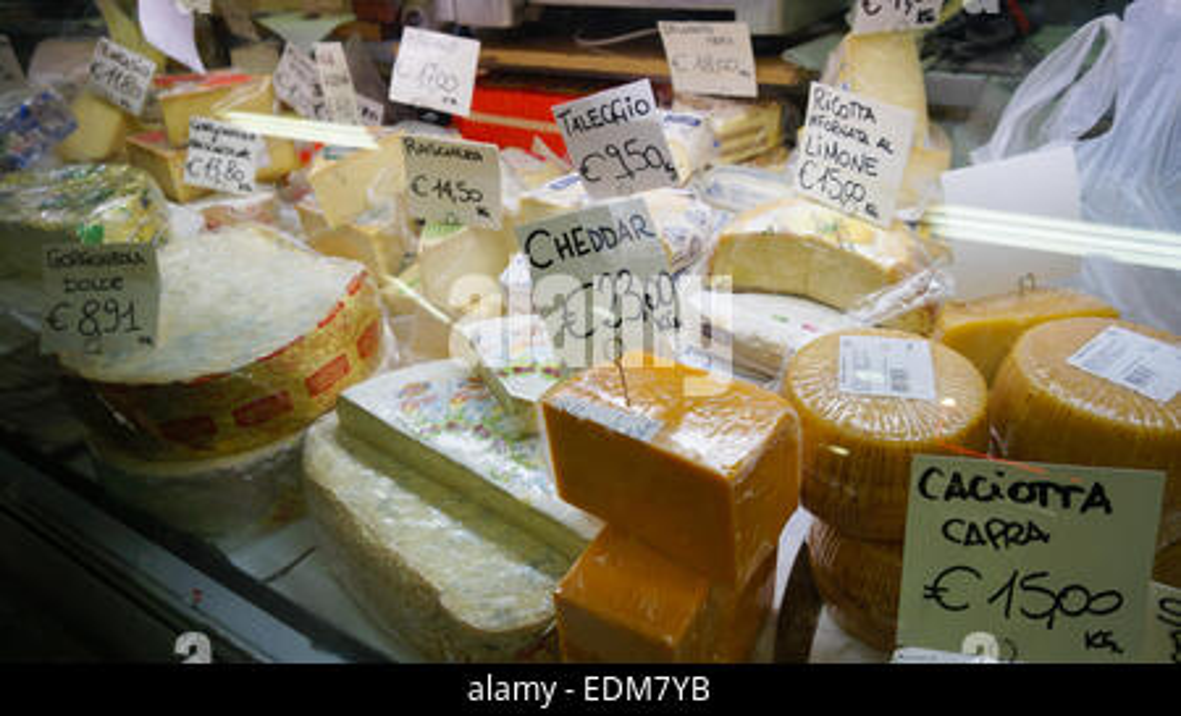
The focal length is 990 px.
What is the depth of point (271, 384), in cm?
79.8
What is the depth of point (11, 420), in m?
0.990
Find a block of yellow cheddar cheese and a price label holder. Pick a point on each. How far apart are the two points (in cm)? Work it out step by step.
Block of yellow cheddar cheese: at (678, 460), depth ~ 56.7 cm
Price label holder: at (1027, 559), depth ~ 51.2 cm
Offset in the image plane ~ 18.1 cm
Depth offset = 56.7 - 51.2 = 5.5 cm
Total distance = sqrt(offset in the image plane**2 + depth offset**2) = sqrt(18.1**2 + 5.5**2) = 18.9 cm
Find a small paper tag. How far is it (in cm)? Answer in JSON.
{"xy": [854, 153], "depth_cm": 80.1}
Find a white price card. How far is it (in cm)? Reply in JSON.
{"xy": [602, 281], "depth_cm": 63.2}
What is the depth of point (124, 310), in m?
0.790
